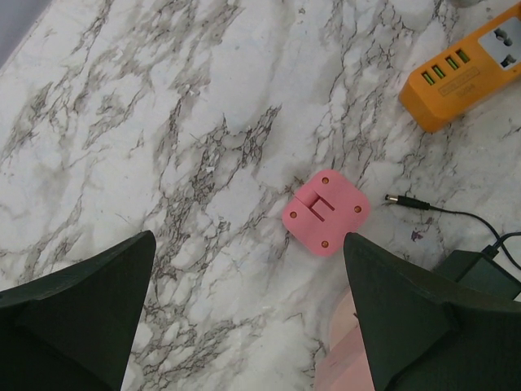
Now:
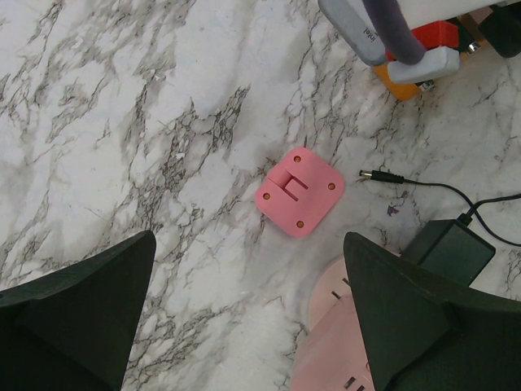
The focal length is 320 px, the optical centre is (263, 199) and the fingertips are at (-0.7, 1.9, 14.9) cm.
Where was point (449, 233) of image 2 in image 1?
[476, 267]
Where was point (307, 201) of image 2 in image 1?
[332, 222]
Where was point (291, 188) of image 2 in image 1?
[318, 208]
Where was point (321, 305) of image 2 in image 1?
[343, 325]
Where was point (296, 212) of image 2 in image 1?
[322, 232]
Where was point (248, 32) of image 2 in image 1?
[282, 54]
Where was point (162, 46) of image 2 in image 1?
[198, 63]
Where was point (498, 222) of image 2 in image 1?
out of view
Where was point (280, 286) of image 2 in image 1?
[301, 303]
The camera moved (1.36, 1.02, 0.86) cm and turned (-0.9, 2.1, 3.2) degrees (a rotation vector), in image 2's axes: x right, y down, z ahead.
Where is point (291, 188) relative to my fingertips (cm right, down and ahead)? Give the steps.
Same point in image 1: (318, 208)
Lens distortion: small
With the camera's turn undone = (318, 208) rotated by (0.9, -2.1, -3.2) degrees = (306, 200)
Parallax in x = 306 - 291 = 15 px
Pixels from centre = 306 - 263 = 43 px
Depth = (focal length × move right - pixels from centre × move ahead) / parallax = (320 × 1.36 - 43 × 0.86) / 15 = (435.2 - 36.98) / 15 = 398.22 / 15 = 26.5 cm
Right of the camera = (x - centre x) × depth / focal length = (291 - 263) × 26.5 / 320 = 2.3 cm
Down from the camera = (y - centre y) × depth / focal length = (188 - 199) × 26.5 / 320 = -0.9 cm
Offset = (right, down, depth) - fingertips = (2.3, -0.9, 26.5) - (-0.7, 1.9, 14.9) = (3.0, -2.8, 11.6) cm
Between the fingers? no
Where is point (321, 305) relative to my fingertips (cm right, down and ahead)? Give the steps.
Same point in image 1: (343, 325)
Lens distortion: small
With the camera's turn undone = (343, 325) rotated by (0.9, -2.1, -3.2) degrees = (337, 314)
Parallax in x = 337 - 321 = 16 px
Pixels from centre = 337 - 263 = 74 px
Depth = (focal length × move right - pixels from centre × move ahead) / parallax = (320 × 1.36 - 74 × 0.86) / 16 = (435.2 - 63.64) / 16 = 371.56 / 16 = 23.2 cm
Right of the camera = (x - centre x) × depth / focal length = (321 - 263) × 23.2 / 320 = 4.2 cm
Down from the camera = (y - centre y) × depth / focal length = (305 - 199) × 23.2 / 320 = 7.7 cm
Offset = (right, down, depth) - fingertips = (4.2, 7.7, 23.2) - (-0.7, 1.9, 14.9) = (4.9, 5.8, 8.3) cm
Between the fingers? no
